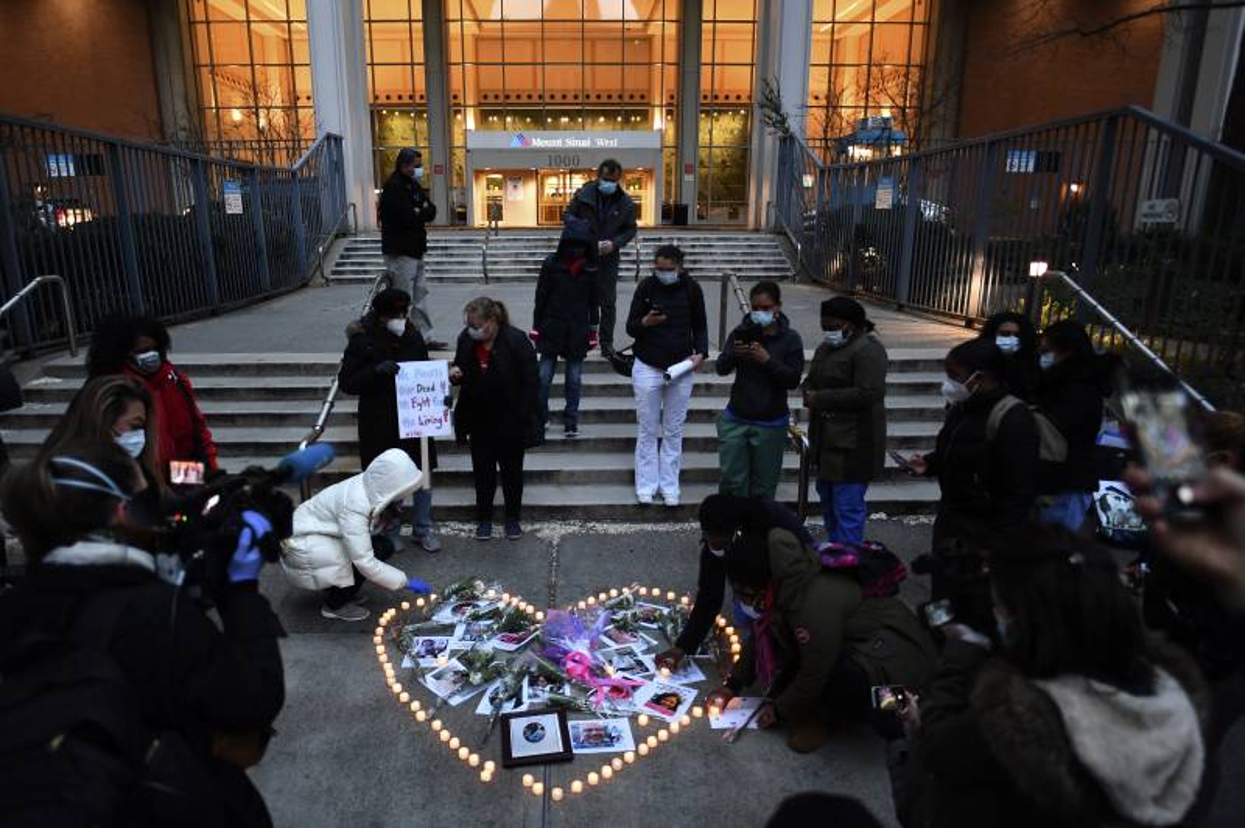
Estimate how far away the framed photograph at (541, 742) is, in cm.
337.9
